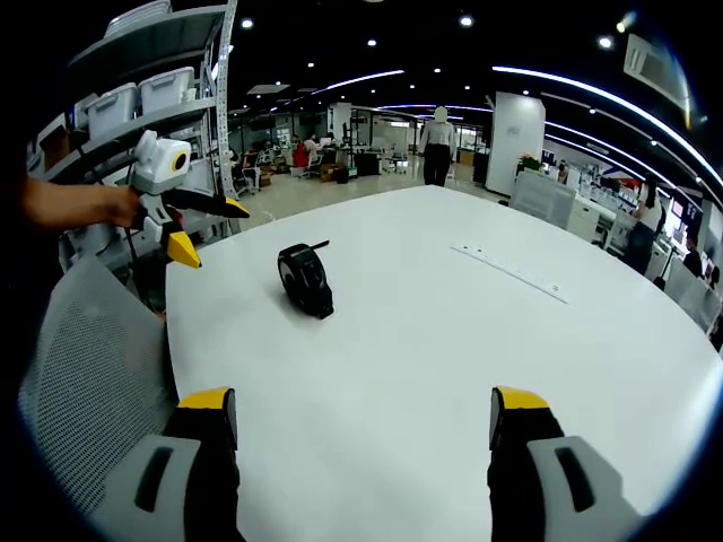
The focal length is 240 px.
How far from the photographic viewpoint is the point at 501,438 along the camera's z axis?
0.221ft

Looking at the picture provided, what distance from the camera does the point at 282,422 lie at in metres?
0.196

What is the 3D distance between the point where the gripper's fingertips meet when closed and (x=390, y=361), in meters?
0.147

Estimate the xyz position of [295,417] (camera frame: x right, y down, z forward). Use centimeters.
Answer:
(-7.1, 13.8, 20.3)

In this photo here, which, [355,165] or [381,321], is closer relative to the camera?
[381,321]

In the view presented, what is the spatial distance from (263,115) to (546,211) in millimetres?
6548

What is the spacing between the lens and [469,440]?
17.8 centimetres

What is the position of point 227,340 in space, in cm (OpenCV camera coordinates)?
(-19.0, 8.4, 28.1)

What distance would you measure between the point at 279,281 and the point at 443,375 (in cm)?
30.4

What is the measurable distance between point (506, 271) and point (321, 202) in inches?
123.05

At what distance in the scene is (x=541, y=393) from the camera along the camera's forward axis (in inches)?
8.18

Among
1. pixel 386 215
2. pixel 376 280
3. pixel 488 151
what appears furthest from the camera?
pixel 488 151

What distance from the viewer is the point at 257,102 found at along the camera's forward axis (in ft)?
14.674

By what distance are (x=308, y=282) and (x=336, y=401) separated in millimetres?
155

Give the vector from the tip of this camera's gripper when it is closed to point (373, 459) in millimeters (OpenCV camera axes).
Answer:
(2, 100, 45)

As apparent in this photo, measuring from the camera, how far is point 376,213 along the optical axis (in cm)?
69.7

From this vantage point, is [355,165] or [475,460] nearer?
[475,460]

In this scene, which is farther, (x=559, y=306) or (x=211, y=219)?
(x=211, y=219)

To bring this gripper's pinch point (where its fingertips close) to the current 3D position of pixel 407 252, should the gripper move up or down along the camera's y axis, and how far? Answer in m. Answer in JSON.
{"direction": "up", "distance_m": 0.118}

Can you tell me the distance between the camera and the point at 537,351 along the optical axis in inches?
10.35

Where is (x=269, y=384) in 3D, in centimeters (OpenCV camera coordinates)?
(-10.8, 11.8, 23.3)

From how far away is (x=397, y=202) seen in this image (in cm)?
81.3

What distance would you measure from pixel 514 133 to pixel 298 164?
4.727 metres

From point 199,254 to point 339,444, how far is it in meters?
0.546

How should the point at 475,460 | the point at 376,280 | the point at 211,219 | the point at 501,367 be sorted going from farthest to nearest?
the point at 211,219
the point at 376,280
the point at 501,367
the point at 475,460

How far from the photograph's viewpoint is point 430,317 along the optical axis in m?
0.329

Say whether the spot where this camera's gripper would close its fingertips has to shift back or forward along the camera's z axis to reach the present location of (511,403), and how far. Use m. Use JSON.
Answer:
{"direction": "back", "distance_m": 0.045}
